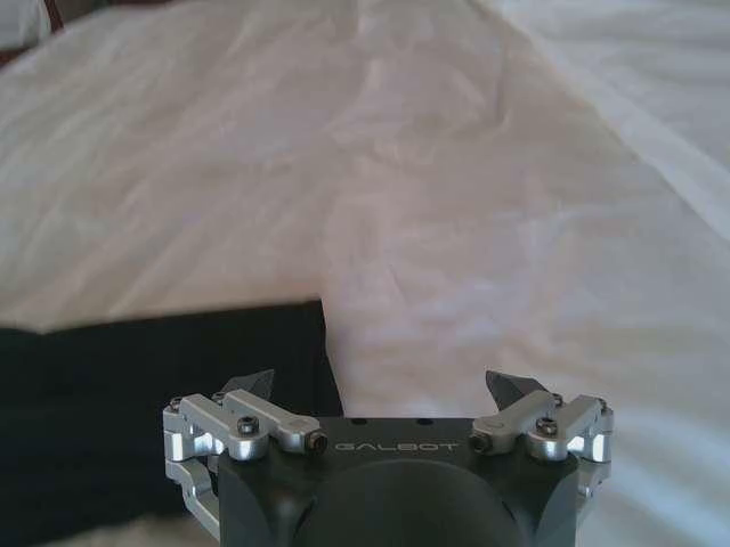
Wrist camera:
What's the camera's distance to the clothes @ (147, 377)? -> 31.0 cm.
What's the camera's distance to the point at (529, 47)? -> 71.8 cm.
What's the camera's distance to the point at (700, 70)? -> 40.2 cm.
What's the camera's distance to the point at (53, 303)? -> 40.0 cm.
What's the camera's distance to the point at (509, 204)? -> 40.3 cm.
